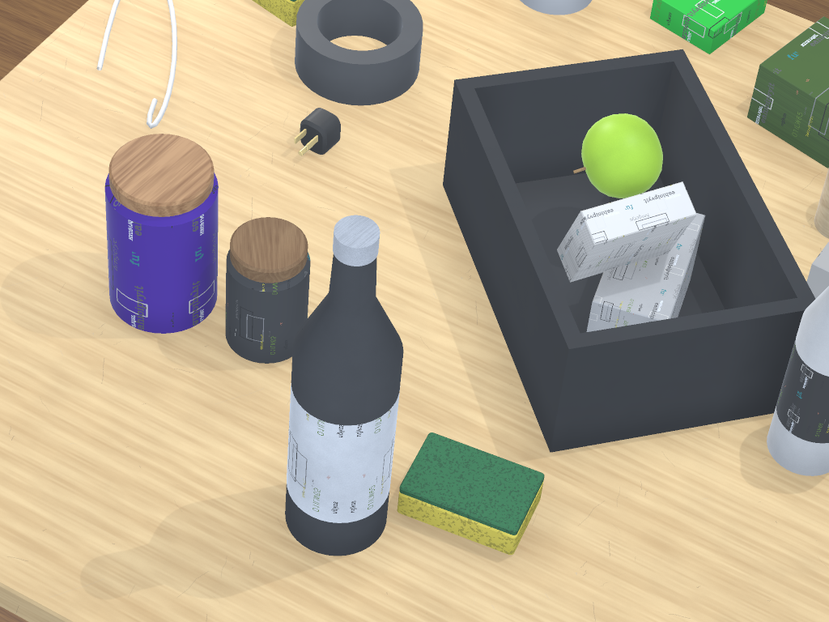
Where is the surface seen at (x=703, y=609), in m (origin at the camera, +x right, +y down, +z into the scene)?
(0.211, 0.218, 1.649)

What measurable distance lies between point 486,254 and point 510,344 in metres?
0.079

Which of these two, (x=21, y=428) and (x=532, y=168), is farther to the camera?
(x=532, y=168)

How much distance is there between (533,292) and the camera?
1.717 m

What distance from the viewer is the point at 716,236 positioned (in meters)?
1.845

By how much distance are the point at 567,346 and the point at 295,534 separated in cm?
24.4

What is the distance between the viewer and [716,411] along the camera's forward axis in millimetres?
1759

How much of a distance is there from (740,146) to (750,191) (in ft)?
0.719

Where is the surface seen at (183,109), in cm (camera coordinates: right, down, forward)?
(-20.2, -17.6, 197.1)

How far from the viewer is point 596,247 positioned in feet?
5.552

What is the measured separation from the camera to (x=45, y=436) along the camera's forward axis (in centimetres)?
171.5

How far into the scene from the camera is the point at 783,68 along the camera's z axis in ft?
6.452

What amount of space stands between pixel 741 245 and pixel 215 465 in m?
0.452

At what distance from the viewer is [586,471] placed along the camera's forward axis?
1729mm

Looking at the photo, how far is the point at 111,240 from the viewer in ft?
5.707

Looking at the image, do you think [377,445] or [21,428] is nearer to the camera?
[377,445]

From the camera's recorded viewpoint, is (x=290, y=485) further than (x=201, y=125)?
No
